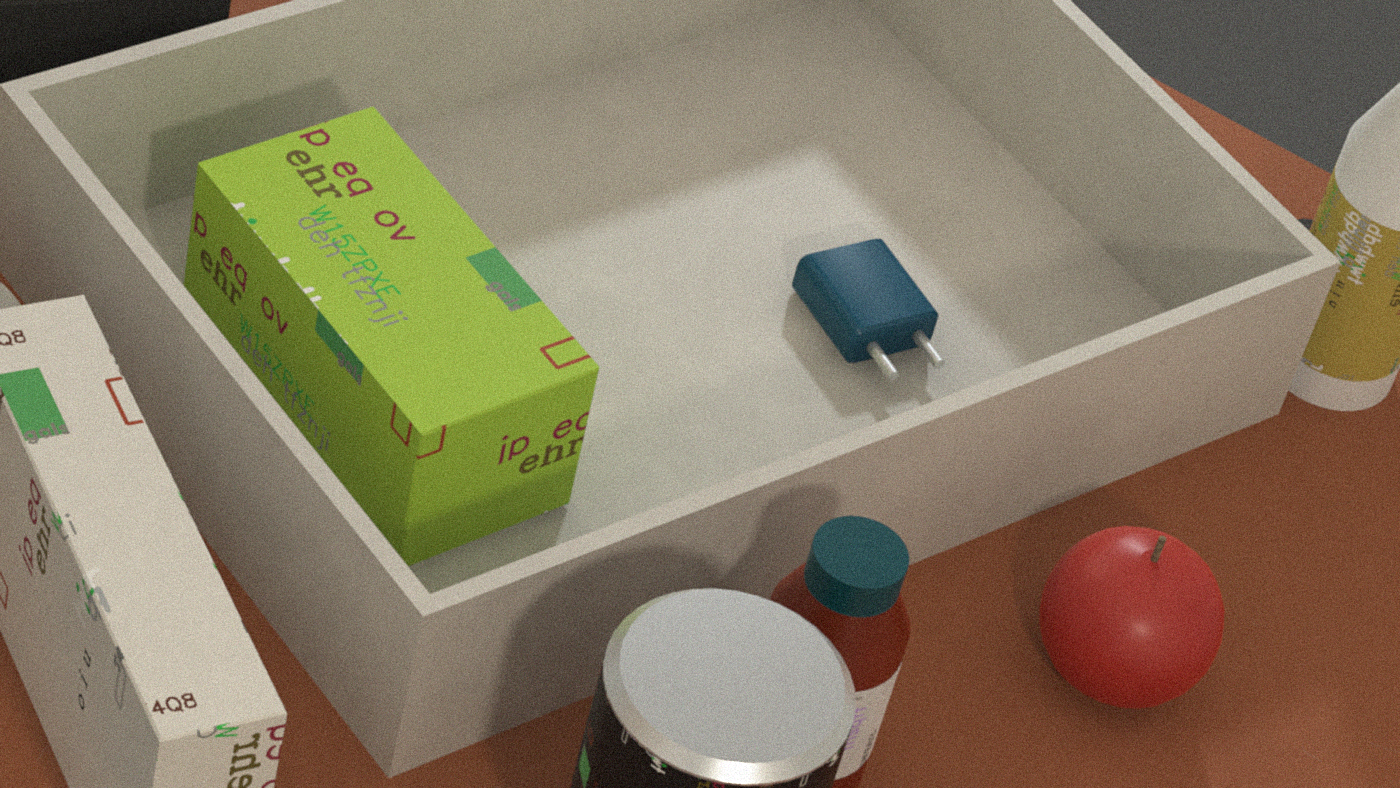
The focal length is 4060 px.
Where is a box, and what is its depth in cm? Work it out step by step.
Pixel: (390, 332)
Edges: (248, 147), (541, 513)
Apparent span = √((541 - 248)² + (513 - 147)²) = 469 px
Real span ≈ 15.6 cm
Distance from the camera = focal length × real span / apparent span = 4060 × 15.6 / 469 = 135.0 cm
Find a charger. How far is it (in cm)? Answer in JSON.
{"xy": [867, 303], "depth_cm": 142.2}
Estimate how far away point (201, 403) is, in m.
1.283
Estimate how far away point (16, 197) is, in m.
1.351
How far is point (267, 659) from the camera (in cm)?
128.0
